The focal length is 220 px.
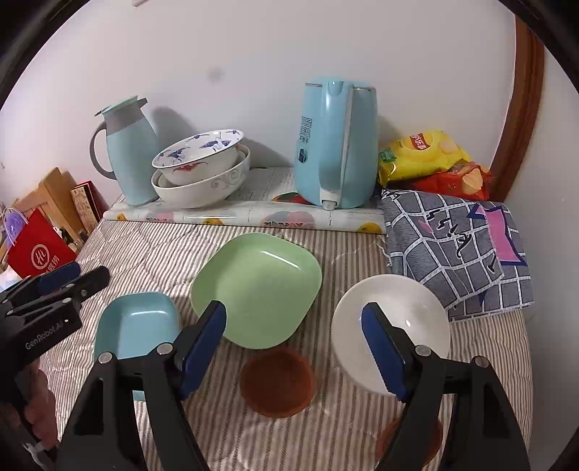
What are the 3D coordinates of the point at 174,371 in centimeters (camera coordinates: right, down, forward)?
(-4.3, 4.5, 6.2)

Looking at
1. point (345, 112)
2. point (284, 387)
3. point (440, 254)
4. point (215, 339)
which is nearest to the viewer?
point (215, 339)

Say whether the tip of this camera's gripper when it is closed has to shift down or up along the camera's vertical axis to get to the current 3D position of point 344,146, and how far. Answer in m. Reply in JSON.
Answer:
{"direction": "up", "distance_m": 0.153}

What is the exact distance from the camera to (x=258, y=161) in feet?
1.57

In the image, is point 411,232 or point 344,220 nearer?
point 411,232

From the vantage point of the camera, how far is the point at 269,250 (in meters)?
0.31

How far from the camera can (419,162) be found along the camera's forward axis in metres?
0.32

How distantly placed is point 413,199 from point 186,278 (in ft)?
1.13

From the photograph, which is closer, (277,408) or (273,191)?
(277,408)

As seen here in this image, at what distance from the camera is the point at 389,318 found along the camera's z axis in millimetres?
222

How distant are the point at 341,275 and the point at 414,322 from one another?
11.7cm

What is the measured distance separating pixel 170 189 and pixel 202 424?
12.89 inches

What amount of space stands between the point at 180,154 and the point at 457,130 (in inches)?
24.17

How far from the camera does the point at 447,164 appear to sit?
299mm

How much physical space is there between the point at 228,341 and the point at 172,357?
18.8 centimetres

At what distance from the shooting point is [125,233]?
370mm

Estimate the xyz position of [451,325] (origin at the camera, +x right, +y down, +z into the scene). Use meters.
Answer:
(0.206, 0.103, 0.226)

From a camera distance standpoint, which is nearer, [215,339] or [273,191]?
[215,339]

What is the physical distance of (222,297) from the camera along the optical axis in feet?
0.90

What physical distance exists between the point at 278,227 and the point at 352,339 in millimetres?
210

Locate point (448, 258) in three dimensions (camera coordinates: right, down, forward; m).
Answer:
(0.203, 0.015, 0.241)

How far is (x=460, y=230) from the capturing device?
25.8 centimetres

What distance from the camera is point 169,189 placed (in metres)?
0.30

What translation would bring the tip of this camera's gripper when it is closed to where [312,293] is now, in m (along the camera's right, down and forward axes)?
(0.020, 0.019, 0.133)

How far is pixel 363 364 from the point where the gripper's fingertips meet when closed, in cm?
10.7

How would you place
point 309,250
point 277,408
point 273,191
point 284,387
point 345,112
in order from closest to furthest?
point 277,408
point 284,387
point 345,112
point 309,250
point 273,191

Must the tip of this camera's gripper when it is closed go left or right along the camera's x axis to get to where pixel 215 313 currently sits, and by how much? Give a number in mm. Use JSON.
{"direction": "left", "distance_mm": 38}
